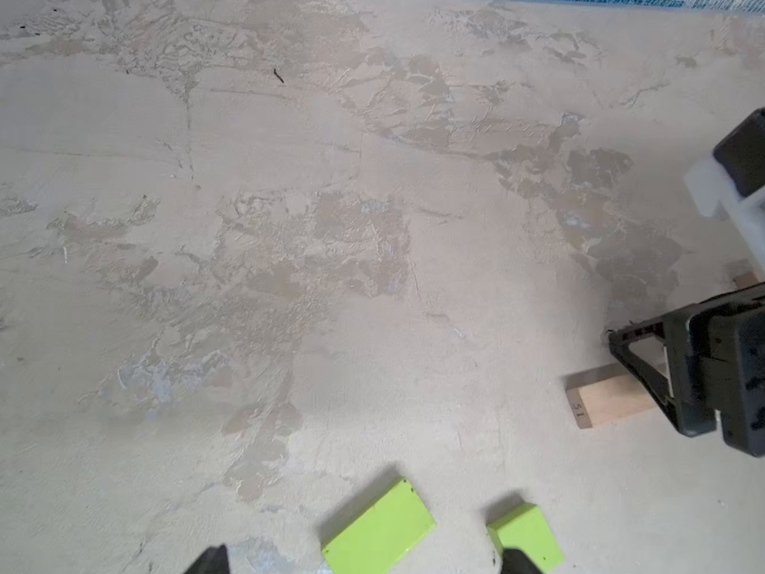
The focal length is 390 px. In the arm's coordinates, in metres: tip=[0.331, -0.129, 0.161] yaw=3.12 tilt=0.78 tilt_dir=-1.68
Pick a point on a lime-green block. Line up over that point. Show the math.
Lime-green block: at (396, 522)
Where the gripper would land: (338, 482)
Offset right in the picture ≈ 0.032 m
Offset up in the picture ≈ -0.019 m
Picture right, in the arm's axes = (cos(yaw), sin(yaw)) = (cos(3.12), sin(3.12)) = (-1.000, 0.022)
Picture up, in the arm's axes = (-sin(yaw), cos(yaw)) = (-0.022, -1.000)
Move = offset right × picture right + offset up × picture up = 0.032 × (-1.000, 0.022) + (-0.019) × (-0.022, -1.000) = (-0.032, 0.020) m
Target = tip + move = (0.331, -0.129) + (-0.032, 0.020) = (0.299, -0.109) m
Length of the move = √((-0.032)² + 0.020²) = 0.038 m
Already lined up (within 0.02 m)? 0.038 ≥ 0.02, so no
